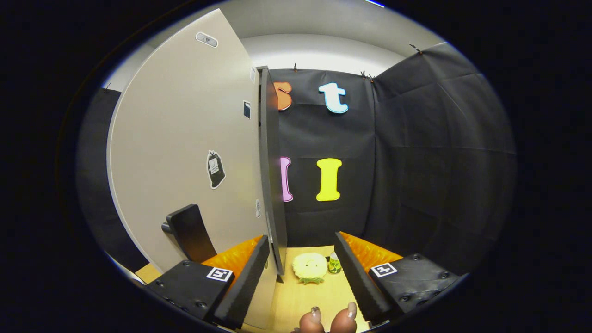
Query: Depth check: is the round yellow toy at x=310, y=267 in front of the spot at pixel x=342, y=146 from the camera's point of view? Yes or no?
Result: yes
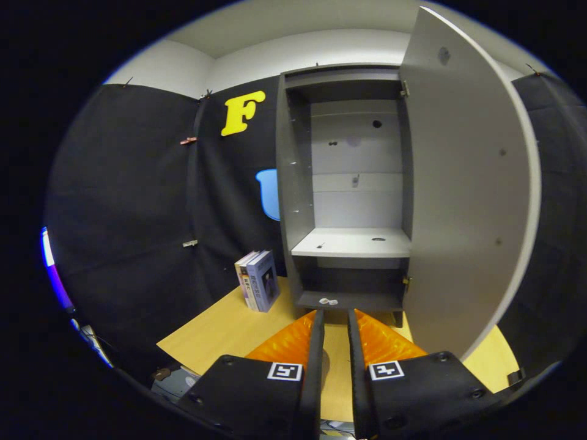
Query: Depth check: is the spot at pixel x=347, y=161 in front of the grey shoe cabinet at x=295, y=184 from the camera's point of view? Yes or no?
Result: no
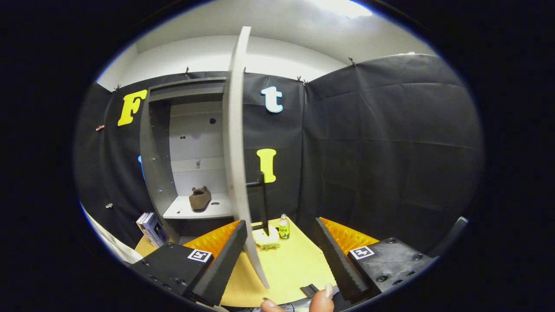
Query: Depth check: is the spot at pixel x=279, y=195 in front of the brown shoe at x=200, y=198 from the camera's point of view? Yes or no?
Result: no
